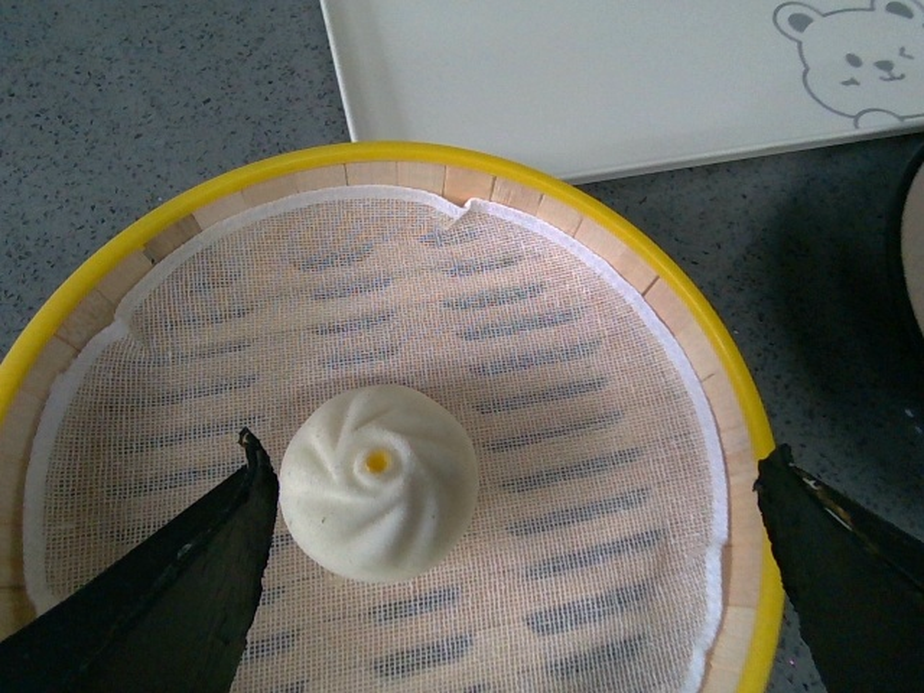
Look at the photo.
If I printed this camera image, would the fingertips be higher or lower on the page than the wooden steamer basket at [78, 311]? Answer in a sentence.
The fingertips are lower in the camera image.

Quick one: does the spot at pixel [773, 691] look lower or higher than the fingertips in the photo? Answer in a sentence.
The spot at pixel [773, 691] is lower in the photo.

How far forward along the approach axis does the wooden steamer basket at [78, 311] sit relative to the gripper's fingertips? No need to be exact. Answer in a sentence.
Ignoring sideways offset, the wooden steamer basket at [78, 311] is ahead of the fingertips along the gripper's pointing direction by 72 mm.

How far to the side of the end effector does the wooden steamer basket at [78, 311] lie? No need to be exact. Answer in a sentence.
The lateral shift required before the jaws line up with the wooden steamer basket at [78, 311] is 119 mm to the left.

